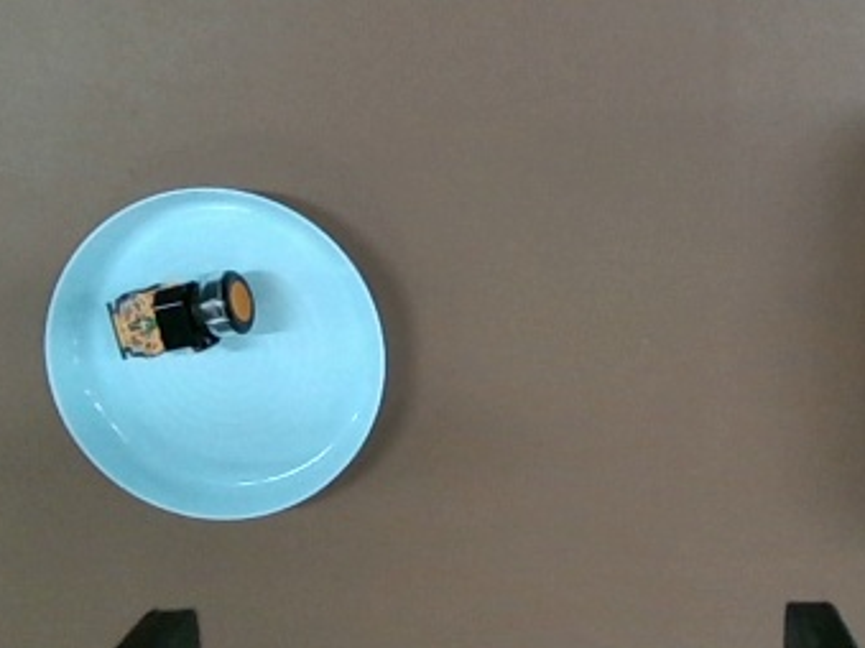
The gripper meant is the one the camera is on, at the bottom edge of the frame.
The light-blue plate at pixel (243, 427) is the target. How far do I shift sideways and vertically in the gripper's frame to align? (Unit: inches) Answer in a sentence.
To line the gripper up with the light-blue plate at pixel (243, 427) in its own frame, it should move 6.7 inches left and 2.8 inches down.
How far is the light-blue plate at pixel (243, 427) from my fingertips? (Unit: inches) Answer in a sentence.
Measured at the fingertips, my distance to the light-blue plate is 16.9 inches.
